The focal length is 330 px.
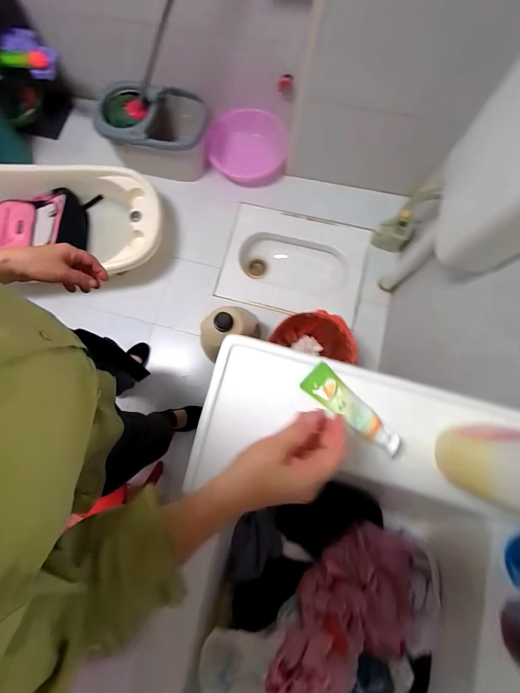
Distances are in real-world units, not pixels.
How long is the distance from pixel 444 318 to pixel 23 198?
1.757 m

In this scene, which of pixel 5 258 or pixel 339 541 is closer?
pixel 5 258

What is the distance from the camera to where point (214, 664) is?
1.361 ft

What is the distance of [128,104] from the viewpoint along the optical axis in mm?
1139

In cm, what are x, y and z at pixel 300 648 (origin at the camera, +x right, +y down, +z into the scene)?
(3.9, 32.9, 40.3)

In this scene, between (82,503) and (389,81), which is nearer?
(82,503)

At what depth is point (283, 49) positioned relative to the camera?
44.76 inches

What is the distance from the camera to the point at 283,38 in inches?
43.43

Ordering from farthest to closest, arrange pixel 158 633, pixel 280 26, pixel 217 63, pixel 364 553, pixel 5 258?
pixel 217 63
pixel 280 26
pixel 158 633
pixel 364 553
pixel 5 258

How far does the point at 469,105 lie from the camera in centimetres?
106.4

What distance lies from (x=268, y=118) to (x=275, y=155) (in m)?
0.176

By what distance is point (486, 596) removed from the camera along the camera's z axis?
1.503 ft

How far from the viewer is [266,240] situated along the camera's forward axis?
1.481 m

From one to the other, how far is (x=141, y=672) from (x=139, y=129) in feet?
4.859

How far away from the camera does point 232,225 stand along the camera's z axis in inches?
58.15

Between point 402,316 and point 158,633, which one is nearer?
point 158,633

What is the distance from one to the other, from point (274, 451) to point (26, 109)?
6.117 ft

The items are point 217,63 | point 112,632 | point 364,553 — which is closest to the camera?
point 112,632

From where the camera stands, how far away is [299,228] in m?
1.439

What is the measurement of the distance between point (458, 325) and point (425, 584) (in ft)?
3.585

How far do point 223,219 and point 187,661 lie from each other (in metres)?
1.430

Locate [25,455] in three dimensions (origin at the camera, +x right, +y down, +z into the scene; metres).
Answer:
(-0.171, 0.077, 0.226)

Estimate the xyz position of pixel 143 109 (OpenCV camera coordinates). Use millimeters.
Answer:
(-467, -942, 1171)
